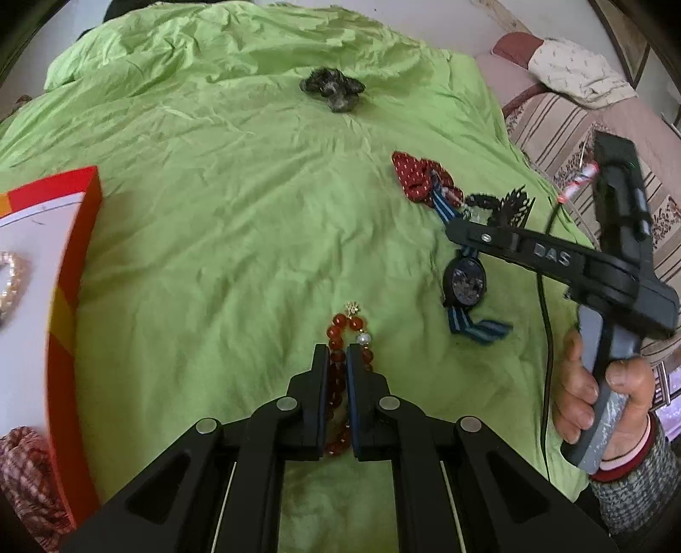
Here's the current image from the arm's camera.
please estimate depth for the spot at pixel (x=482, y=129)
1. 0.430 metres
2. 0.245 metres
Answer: 1. 0.430 metres
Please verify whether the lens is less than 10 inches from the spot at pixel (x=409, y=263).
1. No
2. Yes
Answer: 2. Yes
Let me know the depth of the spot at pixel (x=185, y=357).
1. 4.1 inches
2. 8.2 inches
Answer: 1. 4.1 inches
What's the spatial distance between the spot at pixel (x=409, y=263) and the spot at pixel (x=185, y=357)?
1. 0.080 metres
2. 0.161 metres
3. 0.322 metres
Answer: 2. 0.161 metres
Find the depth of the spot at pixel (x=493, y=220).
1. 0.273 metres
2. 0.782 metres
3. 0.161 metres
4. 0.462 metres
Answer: 1. 0.273 metres
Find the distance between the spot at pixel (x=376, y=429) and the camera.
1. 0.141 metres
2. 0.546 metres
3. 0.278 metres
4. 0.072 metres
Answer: 4. 0.072 metres
